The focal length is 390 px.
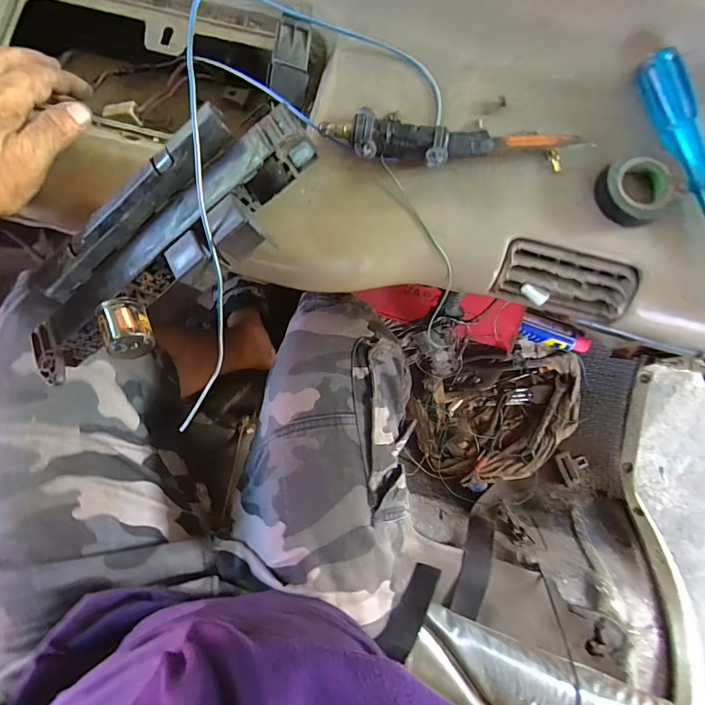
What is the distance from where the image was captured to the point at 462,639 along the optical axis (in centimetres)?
53.5

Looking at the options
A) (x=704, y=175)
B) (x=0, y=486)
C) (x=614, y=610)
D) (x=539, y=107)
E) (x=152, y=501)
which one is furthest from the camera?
(x=614, y=610)

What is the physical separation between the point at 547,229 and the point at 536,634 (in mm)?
638

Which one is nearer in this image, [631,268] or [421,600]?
[631,268]

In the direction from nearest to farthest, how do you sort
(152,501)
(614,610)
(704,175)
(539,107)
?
(704,175), (539,107), (152,501), (614,610)

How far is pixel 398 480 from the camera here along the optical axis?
40.6 cm

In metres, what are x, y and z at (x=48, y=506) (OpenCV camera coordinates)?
(-0.272, 0.138, 0.352)

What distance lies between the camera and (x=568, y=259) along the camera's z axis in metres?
0.315

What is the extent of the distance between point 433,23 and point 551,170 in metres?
0.150

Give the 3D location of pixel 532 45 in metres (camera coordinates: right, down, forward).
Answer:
(0.137, -0.234, 0.301)

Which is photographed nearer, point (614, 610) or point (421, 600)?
point (421, 600)

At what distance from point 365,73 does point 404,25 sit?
4.9 centimetres

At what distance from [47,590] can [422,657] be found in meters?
0.448

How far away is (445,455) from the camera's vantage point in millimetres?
848

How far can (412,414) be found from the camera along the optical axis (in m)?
0.865

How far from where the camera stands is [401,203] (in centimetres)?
30.4

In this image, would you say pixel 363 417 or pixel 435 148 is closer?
pixel 435 148

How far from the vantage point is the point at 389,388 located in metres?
0.432

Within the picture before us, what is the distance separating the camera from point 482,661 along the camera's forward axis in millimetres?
527

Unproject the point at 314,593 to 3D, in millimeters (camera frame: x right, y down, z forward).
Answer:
(-34, 216, 352)

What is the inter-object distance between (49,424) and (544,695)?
69.4cm

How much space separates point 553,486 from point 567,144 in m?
0.776

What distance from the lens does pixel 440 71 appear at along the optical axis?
1.026ft
